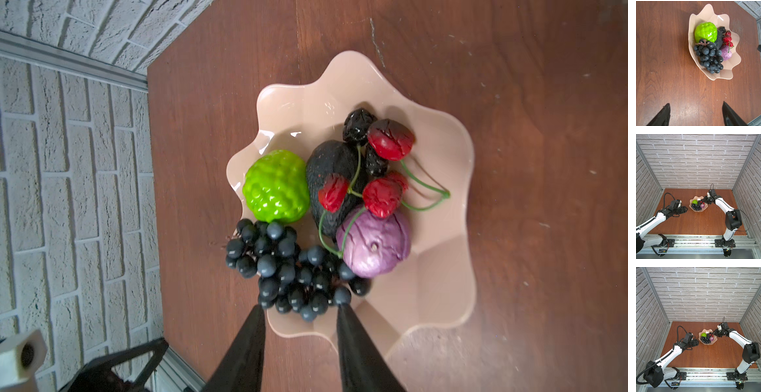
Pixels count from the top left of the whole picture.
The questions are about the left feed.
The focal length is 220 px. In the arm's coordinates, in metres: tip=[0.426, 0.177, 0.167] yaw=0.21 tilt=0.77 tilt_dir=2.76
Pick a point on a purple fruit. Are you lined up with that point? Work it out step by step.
Purple fruit: pixel (377, 244)
Where the gripper would land, going straight down: (375, 255)
Error right in the image ≈ 0.000 m
Error up in the image ≈ 0.007 m
Image right, in the arm's axes = (cos(yaw), sin(yaw)) = (cos(0.21), sin(0.21)) = (0.978, 0.208)
Image up, in the arm's axes = (-sin(yaw), cos(yaw)) = (-0.208, 0.978)
Move = error right × image right + error up × image up = 0.000 × (0.978, 0.208) + 0.007 × (-0.208, 0.978) = (-0.001, 0.007) m
Goal = tip + move = (0.426, 0.177) + (-0.001, 0.007) = (0.425, 0.184) m
Length of the move = √((-0.001)² + 0.007²) = 0.007 m
Lined up (within 0.02 m)? 0.007 < 0.02, so yes
